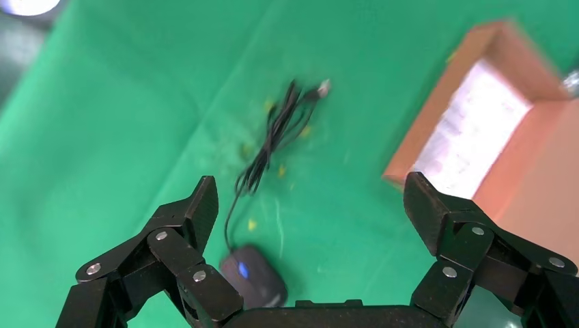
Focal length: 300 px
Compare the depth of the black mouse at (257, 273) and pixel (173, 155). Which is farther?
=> The black mouse at (257, 273).
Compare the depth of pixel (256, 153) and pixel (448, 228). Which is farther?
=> Pixel (256, 153).
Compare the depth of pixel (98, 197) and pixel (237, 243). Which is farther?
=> Pixel (237, 243).
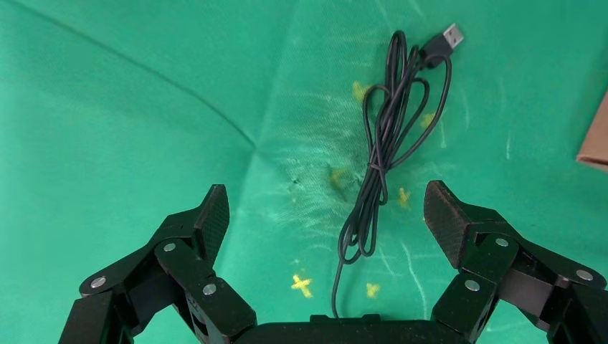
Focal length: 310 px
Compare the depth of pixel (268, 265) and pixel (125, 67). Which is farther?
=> Pixel (268, 265).
